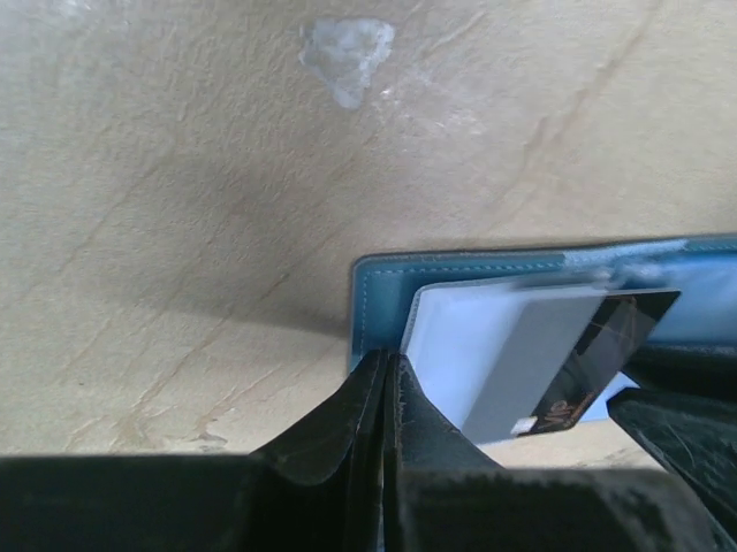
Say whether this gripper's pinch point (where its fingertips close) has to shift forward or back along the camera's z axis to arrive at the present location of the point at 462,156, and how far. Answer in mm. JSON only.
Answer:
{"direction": "back", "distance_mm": 37}

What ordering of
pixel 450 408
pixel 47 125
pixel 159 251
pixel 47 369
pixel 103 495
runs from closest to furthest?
pixel 103 495, pixel 47 125, pixel 159 251, pixel 47 369, pixel 450 408

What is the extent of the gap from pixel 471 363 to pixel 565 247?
4.5 cm

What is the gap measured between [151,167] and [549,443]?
214 mm

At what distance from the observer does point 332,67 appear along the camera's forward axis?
9.3 centimetres

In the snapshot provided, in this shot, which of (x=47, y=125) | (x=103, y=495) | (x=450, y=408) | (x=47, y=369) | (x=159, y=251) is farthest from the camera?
(x=450, y=408)

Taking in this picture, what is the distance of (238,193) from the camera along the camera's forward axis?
0.110 m

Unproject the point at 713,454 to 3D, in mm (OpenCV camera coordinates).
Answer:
(105, 55, 140)

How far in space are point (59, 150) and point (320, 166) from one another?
0.048m

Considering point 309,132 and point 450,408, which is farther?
point 450,408

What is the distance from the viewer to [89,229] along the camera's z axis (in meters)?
0.111

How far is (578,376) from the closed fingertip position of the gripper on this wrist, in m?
0.068

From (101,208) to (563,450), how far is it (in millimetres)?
231

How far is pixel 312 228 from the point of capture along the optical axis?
119 millimetres

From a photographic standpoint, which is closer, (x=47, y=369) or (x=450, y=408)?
(x=47, y=369)

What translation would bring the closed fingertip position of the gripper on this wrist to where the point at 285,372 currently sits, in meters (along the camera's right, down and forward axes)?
(-0.032, 0.005, 0.011)

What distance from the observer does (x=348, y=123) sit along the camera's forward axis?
10.2 centimetres

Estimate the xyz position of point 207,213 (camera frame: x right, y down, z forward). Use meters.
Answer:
(-0.035, -0.014, 0.112)

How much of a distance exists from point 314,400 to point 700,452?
12.6 cm

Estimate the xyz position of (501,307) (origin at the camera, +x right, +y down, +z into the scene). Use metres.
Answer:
(0.038, 0.009, 0.137)

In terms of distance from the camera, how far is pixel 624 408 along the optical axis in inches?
6.06

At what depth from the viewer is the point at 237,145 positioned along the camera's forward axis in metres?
0.102

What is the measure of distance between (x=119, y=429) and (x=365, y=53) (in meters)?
0.143

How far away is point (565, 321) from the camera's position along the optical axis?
0.468ft

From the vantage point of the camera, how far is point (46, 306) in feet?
0.408

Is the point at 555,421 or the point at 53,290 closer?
the point at 53,290

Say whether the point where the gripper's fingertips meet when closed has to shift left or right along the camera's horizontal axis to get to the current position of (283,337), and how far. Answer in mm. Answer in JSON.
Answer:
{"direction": "left", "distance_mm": 30}
